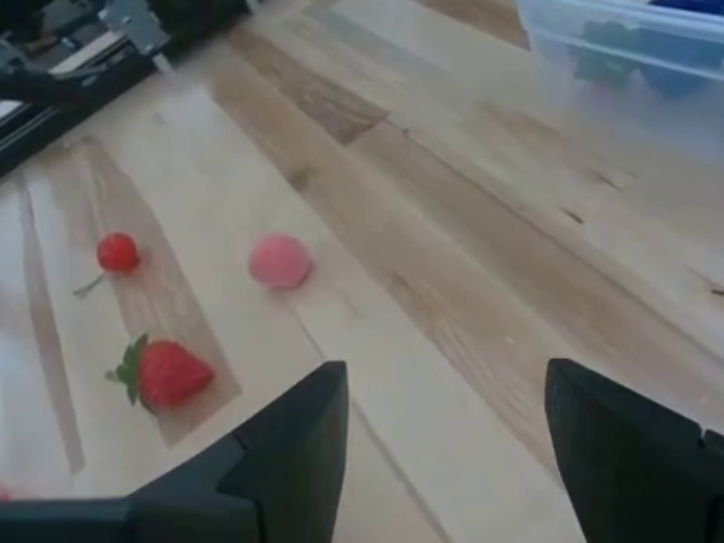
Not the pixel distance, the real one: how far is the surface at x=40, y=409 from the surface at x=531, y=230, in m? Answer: Close to 0.297 meters.
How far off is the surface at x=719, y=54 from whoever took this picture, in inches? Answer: Its depth is about 7.8 inches.
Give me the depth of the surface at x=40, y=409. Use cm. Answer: That's 33.6 centimeters.
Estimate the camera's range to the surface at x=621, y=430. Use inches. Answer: It's 2.9 inches away.
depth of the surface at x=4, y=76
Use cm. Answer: I'd say 51.9 centimeters.
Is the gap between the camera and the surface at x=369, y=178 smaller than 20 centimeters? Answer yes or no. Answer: No
